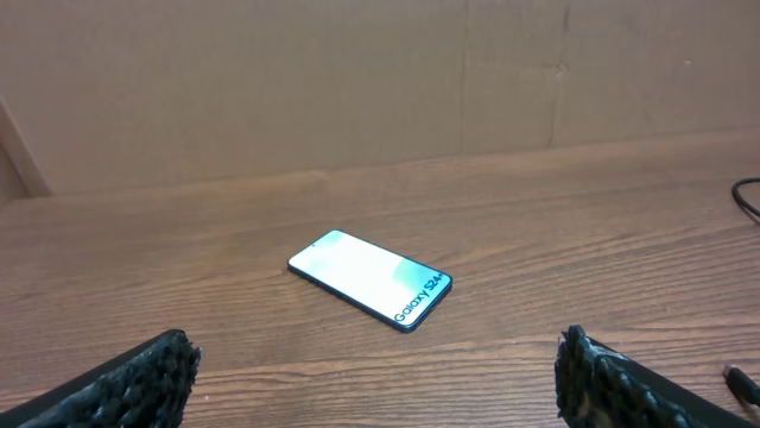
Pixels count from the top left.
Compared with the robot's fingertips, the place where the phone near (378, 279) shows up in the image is higher.
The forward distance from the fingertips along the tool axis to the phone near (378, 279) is 223 millimeters.
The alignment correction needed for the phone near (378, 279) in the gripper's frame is 2 millimeters to the left and 139 millimeters down.
